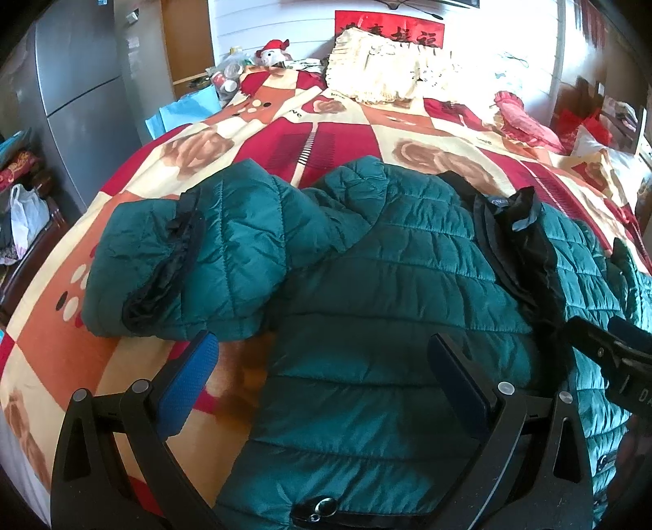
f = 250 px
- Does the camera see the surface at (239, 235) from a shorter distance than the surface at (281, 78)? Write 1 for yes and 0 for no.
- 1
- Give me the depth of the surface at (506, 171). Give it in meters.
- 0.376 metres
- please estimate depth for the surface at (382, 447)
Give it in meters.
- 0.111 metres
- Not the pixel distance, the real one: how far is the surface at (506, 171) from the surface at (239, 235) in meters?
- 0.499 metres
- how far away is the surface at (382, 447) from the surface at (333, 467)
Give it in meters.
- 0.029 metres
